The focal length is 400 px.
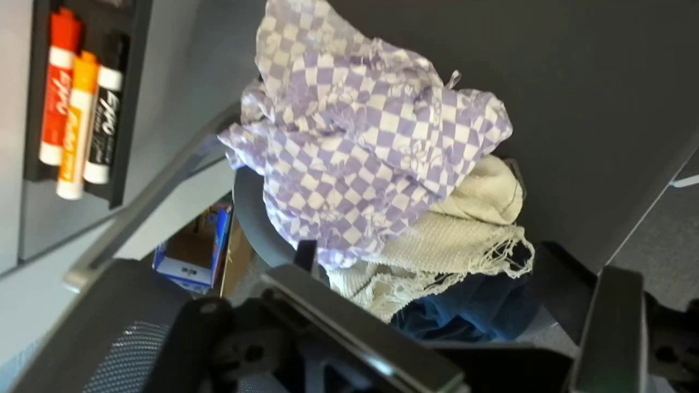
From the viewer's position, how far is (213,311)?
10.2 cm

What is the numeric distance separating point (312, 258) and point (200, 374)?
0.204 feet

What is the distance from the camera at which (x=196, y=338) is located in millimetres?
92

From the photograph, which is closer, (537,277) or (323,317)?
(323,317)

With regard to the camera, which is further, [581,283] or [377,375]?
[581,283]

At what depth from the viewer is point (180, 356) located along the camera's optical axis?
0.087 m

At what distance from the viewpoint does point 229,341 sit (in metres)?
0.103

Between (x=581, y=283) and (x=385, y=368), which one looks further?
(x=581, y=283)

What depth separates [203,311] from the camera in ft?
0.335

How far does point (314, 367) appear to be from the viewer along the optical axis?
0.096m

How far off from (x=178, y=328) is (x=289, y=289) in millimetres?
29

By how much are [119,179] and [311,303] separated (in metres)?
0.323

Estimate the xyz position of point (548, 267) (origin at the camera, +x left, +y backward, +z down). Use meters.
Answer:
(-0.073, -0.150, 0.026)

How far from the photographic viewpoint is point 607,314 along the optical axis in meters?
0.098

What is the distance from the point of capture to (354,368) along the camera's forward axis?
83 millimetres

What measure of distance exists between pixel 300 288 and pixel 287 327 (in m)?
0.012

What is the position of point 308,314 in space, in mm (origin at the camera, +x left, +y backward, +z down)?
(11, -100, 29)

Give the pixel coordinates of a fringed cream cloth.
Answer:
[464,246]
